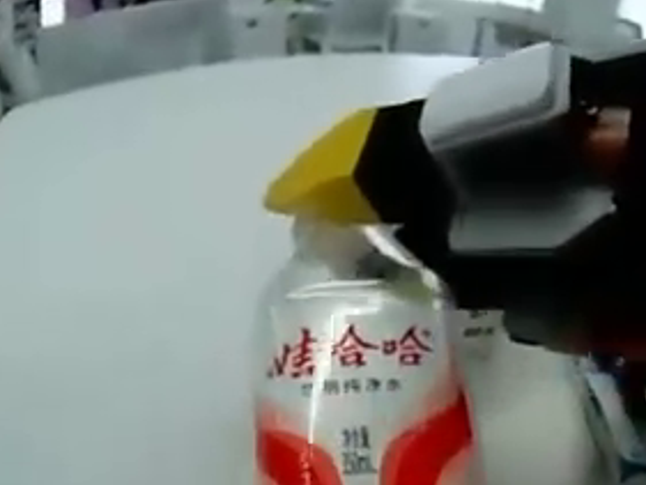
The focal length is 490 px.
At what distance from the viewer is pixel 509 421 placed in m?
0.178

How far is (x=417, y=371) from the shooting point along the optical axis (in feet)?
0.325

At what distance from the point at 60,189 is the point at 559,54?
1.398ft

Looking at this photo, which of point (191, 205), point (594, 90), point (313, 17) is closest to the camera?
point (594, 90)

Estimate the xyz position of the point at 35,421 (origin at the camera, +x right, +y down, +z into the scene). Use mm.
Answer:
(-130, 69, 179)

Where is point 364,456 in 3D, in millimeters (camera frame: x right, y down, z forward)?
(8, 40, 85)

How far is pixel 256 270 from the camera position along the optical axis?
0.274 meters

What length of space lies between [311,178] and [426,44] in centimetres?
338.8

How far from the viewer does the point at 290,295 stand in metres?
0.117

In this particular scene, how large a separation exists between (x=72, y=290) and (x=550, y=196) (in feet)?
0.860

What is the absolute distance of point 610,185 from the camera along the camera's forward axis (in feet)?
0.259

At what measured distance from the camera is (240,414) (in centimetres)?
18.4

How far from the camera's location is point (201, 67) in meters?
0.914

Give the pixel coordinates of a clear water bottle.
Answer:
(366, 398)

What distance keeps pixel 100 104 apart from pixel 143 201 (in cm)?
44.5

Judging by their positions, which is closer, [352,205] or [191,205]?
[352,205]

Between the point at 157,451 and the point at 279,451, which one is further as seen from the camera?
the point at 157,451

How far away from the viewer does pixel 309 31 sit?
3.101 metres
